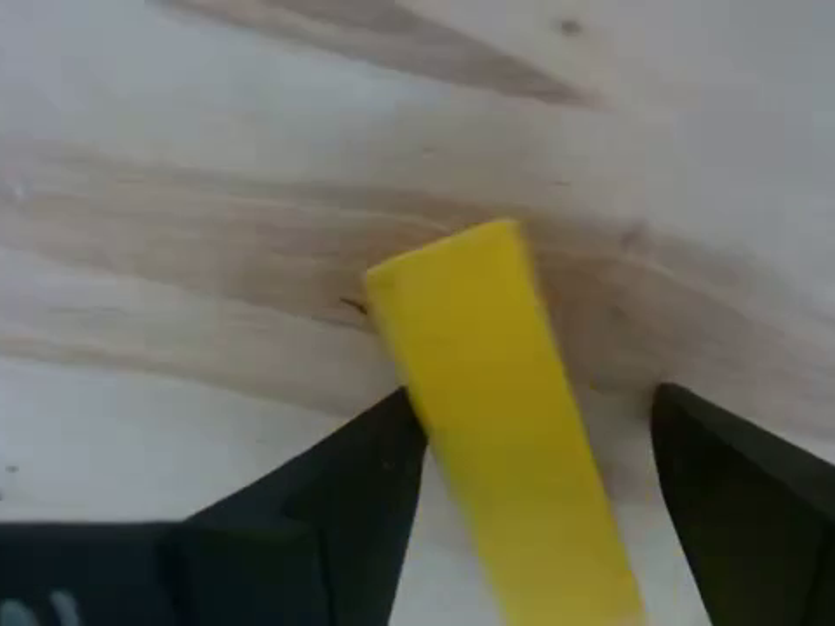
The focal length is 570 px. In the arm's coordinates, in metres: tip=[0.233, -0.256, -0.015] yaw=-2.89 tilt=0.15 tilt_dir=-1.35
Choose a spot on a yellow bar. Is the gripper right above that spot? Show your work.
Yellow bar: pixel (496, 433)
Where the gripper would land: (539, 412)
Error right in the image ≈ -0.009 m
Error up in the image ≈ 0.003 m
Image right, in the arm's axes = (cos(yaw), sin(yaw)) = (cos(-2.89), sin(-2.89)) = (-0.969, -0.249)
Image up, in the arm's axes = (-sin(yaw), cos(yaw)) = (0.249, -0.969)
Move = error right · image right + error up · image up = -0.009 · (-0.969, -0.249) + 0.003 · (0.249, -0.969) = (0.009, -0.001) m
New position = tip + move = (0.233, -0.256) + (0.009, -0.001) = (0.242, -0.257) m
Length of the move = √(0.009² + (-0.001)²) = 0.009 m
Lined up (within 0.02 m)? 0.009 < 0.02, so yes
